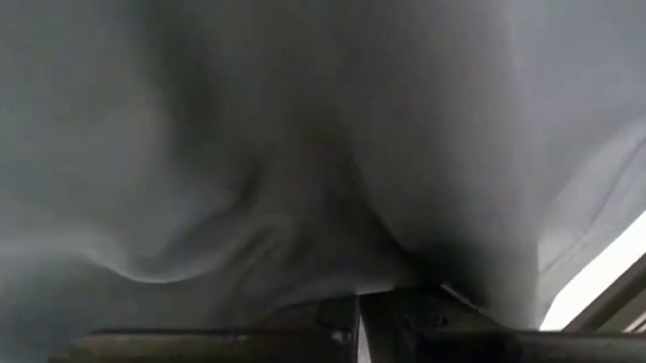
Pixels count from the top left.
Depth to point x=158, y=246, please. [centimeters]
Around 8.3 cm.

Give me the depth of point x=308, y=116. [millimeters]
Somewhere near 79 mm.

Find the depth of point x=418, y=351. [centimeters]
About 5.8 cm.

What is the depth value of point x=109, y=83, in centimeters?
Its depth is about 6.6 cm.

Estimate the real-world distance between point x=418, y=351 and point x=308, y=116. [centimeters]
Somewhere around 4.8 cm.

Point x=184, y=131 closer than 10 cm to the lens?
yes

